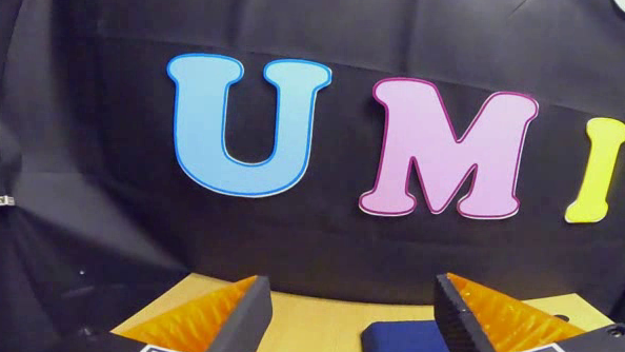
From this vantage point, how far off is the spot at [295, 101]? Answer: ~599 mm.
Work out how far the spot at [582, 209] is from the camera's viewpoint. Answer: ~599 mm.
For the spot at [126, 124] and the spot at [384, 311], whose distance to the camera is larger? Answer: The spot at [384, 311].
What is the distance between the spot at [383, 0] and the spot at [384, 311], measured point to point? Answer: ~791 mm.
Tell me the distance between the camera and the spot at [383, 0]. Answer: ~570 mm.
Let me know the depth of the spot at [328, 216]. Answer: ~667 mm.
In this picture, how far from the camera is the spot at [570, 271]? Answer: ~640 mm.
